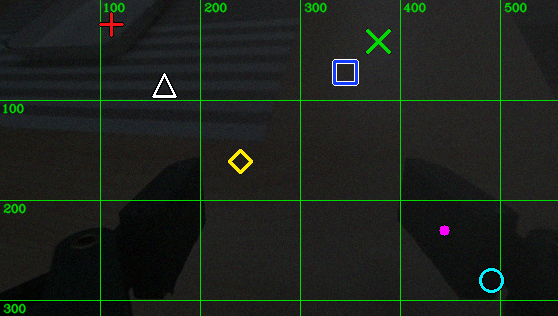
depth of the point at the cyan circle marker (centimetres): 6.7
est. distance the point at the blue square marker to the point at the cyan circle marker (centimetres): 16.9
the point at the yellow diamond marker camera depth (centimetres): 17.9
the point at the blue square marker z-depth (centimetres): 21.0
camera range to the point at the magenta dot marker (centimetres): 7.6
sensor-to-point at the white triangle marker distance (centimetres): 24.1
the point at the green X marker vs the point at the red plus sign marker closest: point at the green X marker
